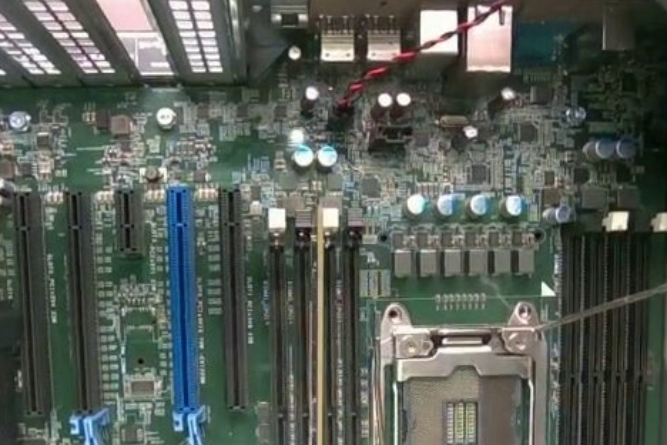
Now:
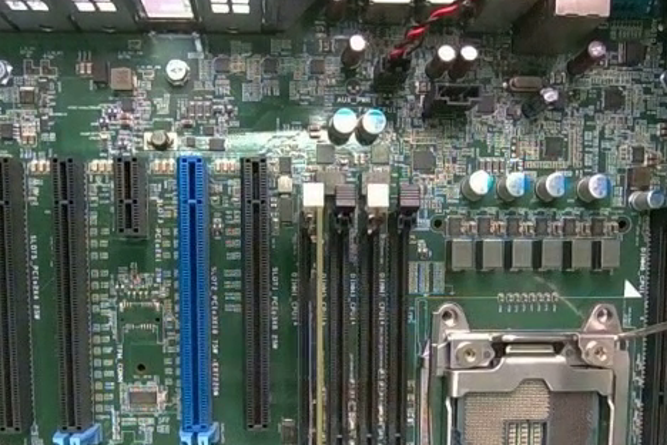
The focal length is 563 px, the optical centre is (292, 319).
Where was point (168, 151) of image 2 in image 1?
[159, 183]
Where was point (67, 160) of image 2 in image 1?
[77, 193]
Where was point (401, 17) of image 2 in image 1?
[349, 69]
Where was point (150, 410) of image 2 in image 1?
[148, 396]
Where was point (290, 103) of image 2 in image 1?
[259, 141]
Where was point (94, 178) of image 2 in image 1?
[99, 207]
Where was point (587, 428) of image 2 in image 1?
[512, 406]
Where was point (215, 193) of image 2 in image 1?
[199, 217]
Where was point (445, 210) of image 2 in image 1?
[389, 227]
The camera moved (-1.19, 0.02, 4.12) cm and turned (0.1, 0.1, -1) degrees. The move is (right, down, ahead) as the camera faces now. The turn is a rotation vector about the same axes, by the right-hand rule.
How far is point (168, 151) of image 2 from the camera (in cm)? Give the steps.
In image 1: (159, 183)
Lens distortion: small
Corrected for the turn = (159, 183) rotated by (-0.1, -0.1, 1) degrees = (160, 182)
Disparity in y = 182 - 151 = 31 px
Pixels from centre = 182 - 319 = -137 px
Depth = (focal length * move down - pixels from centre * move ahead) / disparity = (563 * 0.02 - (-137) * 4.12) / 31 = (11.26 - (-564.44)) / 31 = 575.7 / 31 = 18.6 cm
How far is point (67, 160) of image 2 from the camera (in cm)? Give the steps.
In image 1: (77, 193)
Lens distortion: small
Corrected for the turn = (77, 193) rotated by (-0.1, -0.1, 1) degrees = (78, 190)
Disparity in y = 190 - 160 = 30 px
Pixels from centre = 190 - 319 = -129 px
Depth = (focal length * move down - pixels from centre * move ahead) / disparity = (563 * 0.02 - (-129) * 4.12) / 30 = (11.26 - (-531.48)) / 30 = 542.74 / 30 = 18.1 cm
